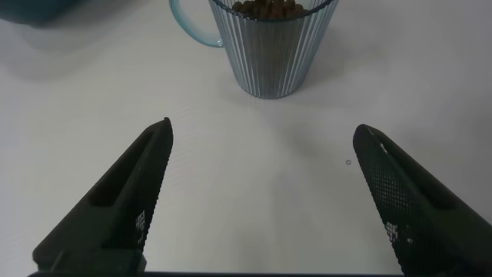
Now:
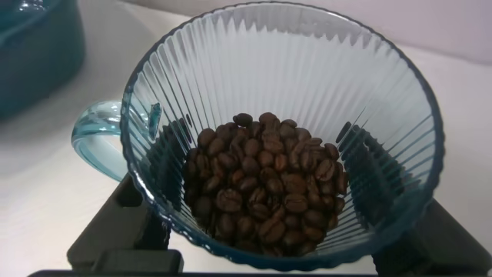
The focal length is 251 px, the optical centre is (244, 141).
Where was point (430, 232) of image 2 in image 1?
on the gripper
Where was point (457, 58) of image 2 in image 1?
out of view
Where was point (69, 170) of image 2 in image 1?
[123, 41]
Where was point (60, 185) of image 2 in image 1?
[118, 51]
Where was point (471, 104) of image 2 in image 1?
out of view
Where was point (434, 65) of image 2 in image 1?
out of view
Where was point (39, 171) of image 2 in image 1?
[102, 42]
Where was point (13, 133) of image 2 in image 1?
[77, 17]
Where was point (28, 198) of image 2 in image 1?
[98, 61]
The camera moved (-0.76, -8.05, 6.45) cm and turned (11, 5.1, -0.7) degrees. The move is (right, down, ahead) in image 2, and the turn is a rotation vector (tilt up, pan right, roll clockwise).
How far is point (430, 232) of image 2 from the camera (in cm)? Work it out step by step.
Match in image 1: it moves with the camera, so can't triangulate
Estimated depth: about 7.2 cm
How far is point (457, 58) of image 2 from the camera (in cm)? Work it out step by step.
Match in image 1: out of view, so can't triangulate
Estimated depth: about 26.5 cm
